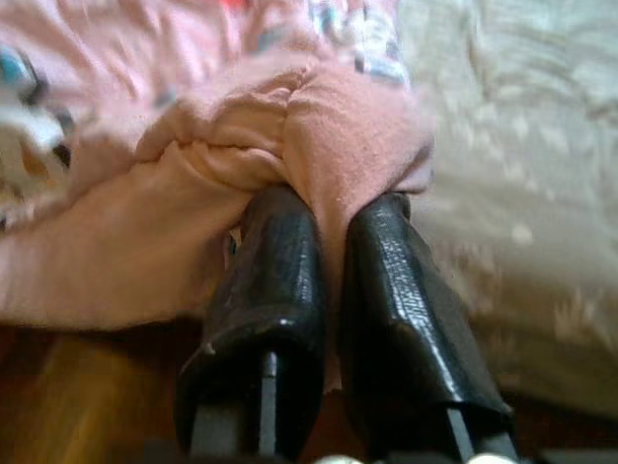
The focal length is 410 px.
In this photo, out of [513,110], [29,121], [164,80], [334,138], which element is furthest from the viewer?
[513,110]

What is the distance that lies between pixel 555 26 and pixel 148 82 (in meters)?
0.62

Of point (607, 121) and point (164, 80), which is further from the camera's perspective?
point (607, 121)

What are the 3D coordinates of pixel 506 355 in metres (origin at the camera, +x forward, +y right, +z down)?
(0.499, 0.240, 0.151)

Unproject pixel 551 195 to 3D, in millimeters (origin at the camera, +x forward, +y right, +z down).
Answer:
(471, 281, -43)

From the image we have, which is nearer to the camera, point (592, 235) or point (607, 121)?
point (592, 235)

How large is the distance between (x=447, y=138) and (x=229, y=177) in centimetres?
43.0

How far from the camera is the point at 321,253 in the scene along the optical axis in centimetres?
6.7

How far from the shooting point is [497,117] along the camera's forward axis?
50.9 centimetres

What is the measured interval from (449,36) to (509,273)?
34.4 centimetres

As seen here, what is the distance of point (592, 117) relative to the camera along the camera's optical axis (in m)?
0.55

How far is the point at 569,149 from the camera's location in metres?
0.51

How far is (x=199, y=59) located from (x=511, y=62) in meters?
0.43

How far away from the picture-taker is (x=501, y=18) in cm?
60.9

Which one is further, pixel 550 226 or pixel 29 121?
pixel 550 226

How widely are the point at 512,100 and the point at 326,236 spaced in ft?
1.83

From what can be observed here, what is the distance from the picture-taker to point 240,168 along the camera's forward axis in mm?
93

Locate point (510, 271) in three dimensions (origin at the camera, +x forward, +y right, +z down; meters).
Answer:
(0.426, 0.210, 0.041)

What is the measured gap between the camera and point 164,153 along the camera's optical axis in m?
0.11

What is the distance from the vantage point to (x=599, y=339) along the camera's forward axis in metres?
0.45

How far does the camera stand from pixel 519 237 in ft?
1.43

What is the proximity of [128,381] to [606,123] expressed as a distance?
3.075 ft

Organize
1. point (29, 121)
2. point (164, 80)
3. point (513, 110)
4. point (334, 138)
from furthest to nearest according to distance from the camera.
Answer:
point (513, 110) > point (164, 80) > point (29, 121) > point (334, 138)
